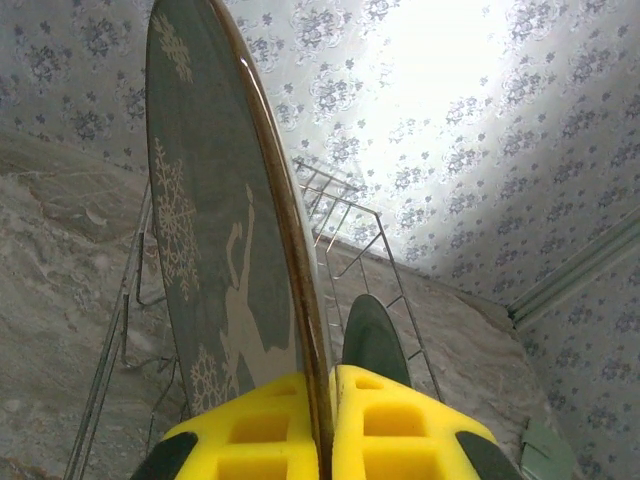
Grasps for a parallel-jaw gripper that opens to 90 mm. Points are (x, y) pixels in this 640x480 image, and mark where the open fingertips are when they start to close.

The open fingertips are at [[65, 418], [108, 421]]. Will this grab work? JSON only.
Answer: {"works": false, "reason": "off_balance"}

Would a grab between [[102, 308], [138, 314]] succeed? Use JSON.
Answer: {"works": true}

